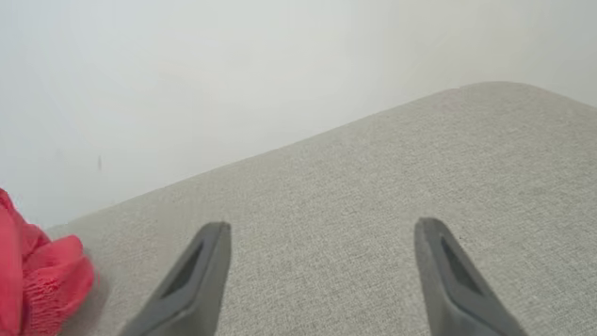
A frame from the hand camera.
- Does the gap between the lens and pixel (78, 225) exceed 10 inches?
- Yes.
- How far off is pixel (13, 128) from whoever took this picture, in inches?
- Pixel (13, 128) is at a depth of 23.2 inches.
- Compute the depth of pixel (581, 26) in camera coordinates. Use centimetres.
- From the lens, pixel (581, 26) is about 64.9 centimetres away.
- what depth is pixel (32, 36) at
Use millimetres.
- Pixel (32, 36) lies at roughly 560 millimetres from the camera.
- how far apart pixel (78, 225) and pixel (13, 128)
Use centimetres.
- The direct distance between pixel (78, 225) and pixel (13, 128) works out to 23.0 centimetres.
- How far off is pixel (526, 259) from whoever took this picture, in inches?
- Pixel (526, 259) appears at a camera distance of 9.0 inches.
